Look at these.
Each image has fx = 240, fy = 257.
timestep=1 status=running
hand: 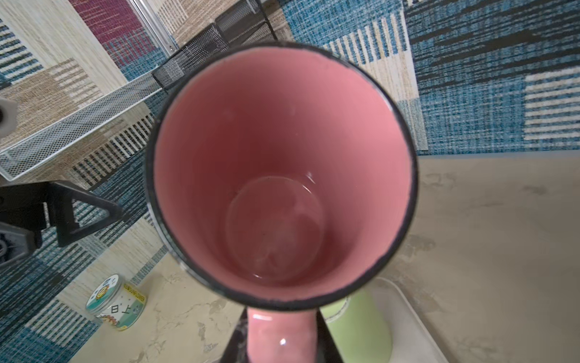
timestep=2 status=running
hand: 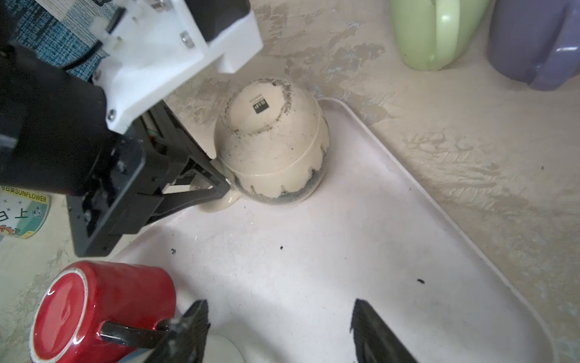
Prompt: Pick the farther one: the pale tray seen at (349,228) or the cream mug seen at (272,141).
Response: That would be the pale tray.

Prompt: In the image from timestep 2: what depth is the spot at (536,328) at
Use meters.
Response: I'd say 0.154 metres.

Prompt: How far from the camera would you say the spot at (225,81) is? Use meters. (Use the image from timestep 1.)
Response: It's roughly 0.075 metres from the lens.

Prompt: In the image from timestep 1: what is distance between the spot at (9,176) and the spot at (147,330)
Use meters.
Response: Straight line: 0.406 metres.

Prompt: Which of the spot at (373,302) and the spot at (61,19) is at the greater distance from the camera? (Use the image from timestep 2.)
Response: That's the spot at (61,19).

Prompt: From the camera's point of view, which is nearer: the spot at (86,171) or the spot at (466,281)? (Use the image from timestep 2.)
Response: the spot at (86,171)

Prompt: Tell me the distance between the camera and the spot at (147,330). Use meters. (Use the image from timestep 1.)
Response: Maybe 0.494 metres.

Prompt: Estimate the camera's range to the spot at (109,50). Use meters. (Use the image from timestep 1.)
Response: 0.632 metres.

